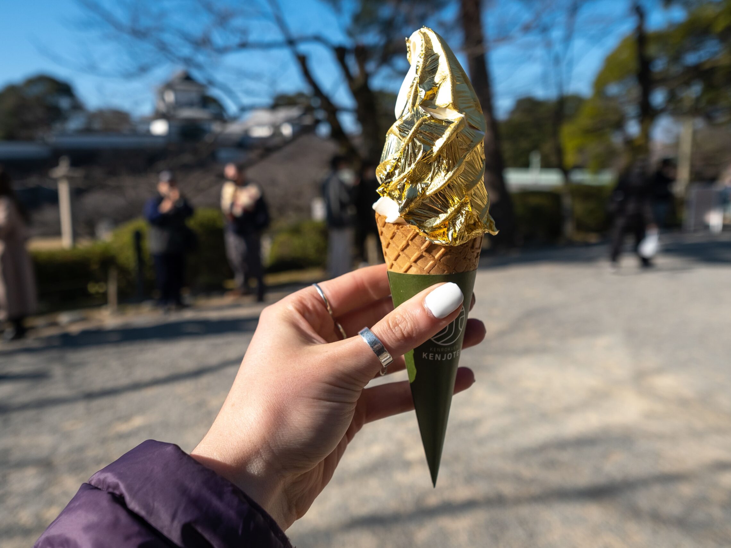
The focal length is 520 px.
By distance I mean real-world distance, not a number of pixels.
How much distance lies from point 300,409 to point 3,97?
2246 centimetres

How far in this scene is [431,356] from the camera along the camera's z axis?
155 cm

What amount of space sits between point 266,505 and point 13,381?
177 inches

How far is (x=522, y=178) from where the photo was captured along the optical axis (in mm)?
36972

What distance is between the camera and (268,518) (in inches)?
43.5

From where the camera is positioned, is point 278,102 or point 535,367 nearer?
point 535,367

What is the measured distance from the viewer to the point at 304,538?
8.66 ft

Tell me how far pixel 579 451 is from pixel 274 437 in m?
2.69

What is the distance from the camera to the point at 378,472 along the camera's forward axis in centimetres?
317

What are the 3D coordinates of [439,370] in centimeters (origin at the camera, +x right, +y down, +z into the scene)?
(22, 29, 158)

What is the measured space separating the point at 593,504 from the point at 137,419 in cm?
314

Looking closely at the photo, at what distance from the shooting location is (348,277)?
1727mm

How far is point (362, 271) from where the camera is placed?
1778 mm

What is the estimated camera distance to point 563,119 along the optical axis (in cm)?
1842

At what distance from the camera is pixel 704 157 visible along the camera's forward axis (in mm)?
27110

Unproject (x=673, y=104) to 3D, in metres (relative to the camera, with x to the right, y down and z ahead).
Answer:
(8.75, -4.82, 14.92)

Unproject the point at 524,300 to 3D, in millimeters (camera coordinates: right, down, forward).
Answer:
(2098, 351, 6868)

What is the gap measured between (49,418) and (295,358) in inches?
139

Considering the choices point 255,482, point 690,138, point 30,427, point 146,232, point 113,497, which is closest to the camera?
point 113,497

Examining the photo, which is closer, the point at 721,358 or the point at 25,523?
the point at 25,523

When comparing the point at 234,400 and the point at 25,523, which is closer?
the point at 234,400

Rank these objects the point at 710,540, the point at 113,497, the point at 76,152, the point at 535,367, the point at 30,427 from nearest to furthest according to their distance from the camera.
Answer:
the point at 113,497 < the point at 710,540 < the point at 30,427 < the point at 535,367 < the point at 76,152

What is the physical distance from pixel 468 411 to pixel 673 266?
22.1 feet
